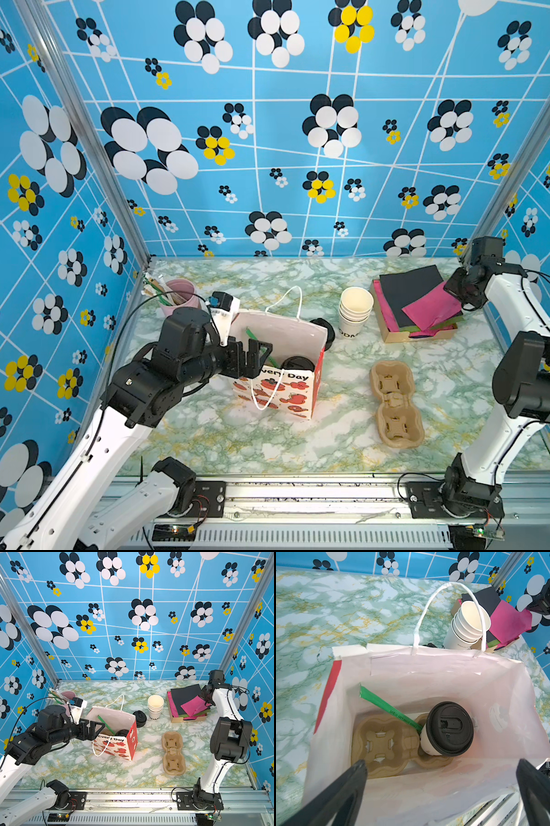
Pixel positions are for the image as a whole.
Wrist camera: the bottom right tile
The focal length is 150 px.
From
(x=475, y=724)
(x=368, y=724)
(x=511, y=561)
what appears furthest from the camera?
(x=511, y=561)

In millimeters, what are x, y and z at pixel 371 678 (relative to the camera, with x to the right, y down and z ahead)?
(-45, -12, 187)

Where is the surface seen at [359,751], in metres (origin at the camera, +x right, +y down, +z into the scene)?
(-0.090, 0.102, 0.300)

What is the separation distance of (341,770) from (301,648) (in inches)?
12.78

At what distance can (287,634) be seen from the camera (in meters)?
0.395

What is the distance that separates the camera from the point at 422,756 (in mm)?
333

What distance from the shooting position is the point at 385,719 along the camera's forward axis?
33.2 cm

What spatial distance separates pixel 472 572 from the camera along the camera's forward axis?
0.653 meters

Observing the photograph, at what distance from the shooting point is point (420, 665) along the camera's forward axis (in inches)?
6.94

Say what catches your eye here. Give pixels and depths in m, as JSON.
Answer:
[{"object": "paper bag", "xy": [449, 684], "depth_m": 0.243}, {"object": "cardboard carrier", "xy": [383, 744], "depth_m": 0.351}, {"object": "green wrapped stick", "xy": [387, 708], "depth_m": 0.235}]

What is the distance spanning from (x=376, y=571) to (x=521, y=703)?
0.607 meters

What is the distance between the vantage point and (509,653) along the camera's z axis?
0.564m

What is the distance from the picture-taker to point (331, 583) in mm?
470

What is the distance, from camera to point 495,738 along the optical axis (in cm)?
22.3

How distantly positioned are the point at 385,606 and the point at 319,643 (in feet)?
0.694

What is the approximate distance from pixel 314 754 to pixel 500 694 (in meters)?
0.215

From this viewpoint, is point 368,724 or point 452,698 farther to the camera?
point 368,724

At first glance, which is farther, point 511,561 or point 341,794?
point 511,561
